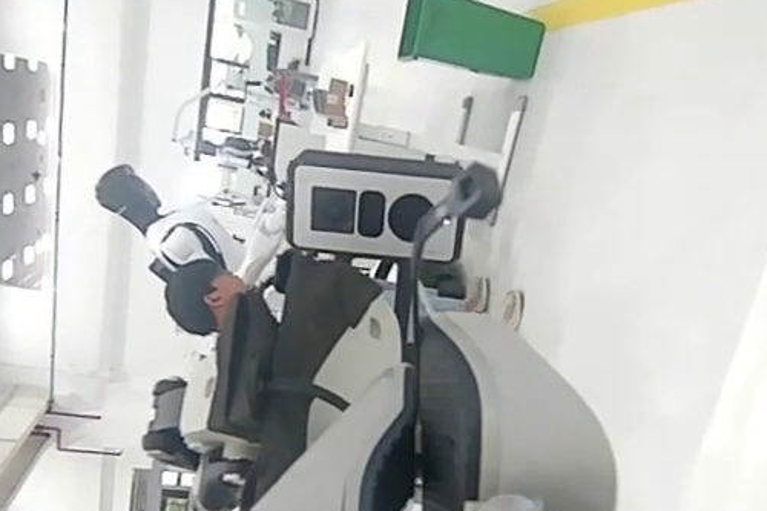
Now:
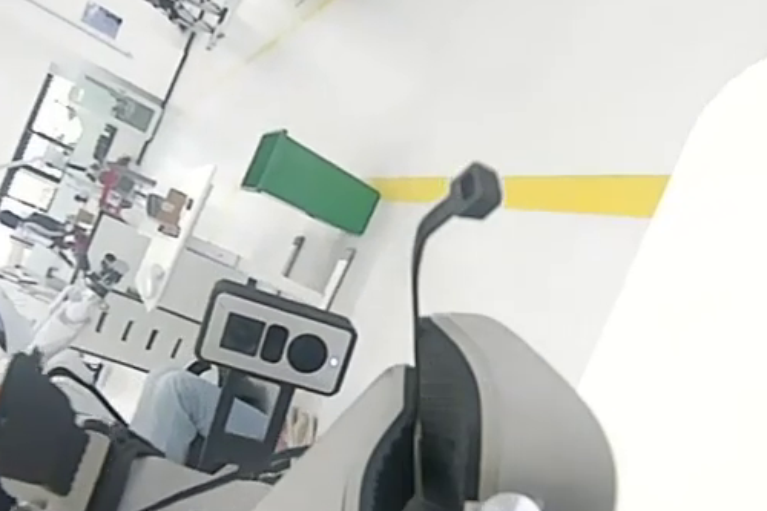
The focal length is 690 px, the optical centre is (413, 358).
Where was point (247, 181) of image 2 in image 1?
[403, 51]
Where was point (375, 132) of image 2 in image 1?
out of view
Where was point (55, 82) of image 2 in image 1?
[219, 2]
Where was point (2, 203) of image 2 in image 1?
[202, 134]
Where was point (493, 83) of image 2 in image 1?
out of view
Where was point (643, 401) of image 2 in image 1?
out of view
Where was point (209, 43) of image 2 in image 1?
out of view
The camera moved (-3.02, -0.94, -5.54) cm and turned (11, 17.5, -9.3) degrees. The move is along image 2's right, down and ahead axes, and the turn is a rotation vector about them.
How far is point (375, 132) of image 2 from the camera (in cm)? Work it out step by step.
Match in image 1: out of view, so can't triangulate
Estimated depth ≈ 302.3 cm
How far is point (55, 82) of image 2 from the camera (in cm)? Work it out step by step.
Match in image 1: (219, 2)
Lens distortion: small
Corrected for the turn = (219, 2) rotated by (-11, -17.5, 9.3) degrees = (48, 79)
Parallax in x = 48 − 55 = -7 px, too small to triangulate
Estimated depth ≈ 642.3 cm
